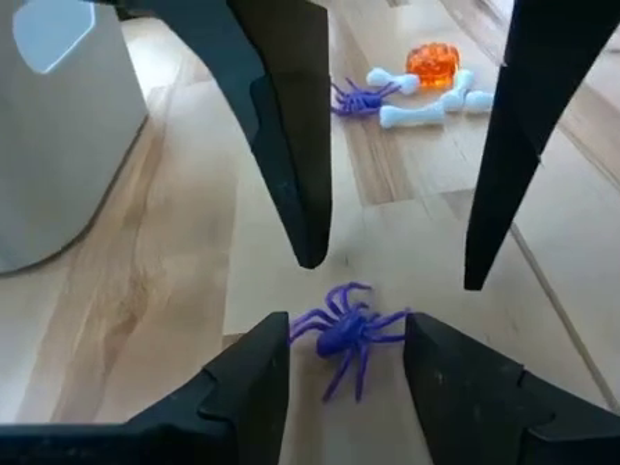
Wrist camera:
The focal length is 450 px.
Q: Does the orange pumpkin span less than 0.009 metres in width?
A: No.
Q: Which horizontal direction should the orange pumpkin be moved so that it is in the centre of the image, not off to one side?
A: left
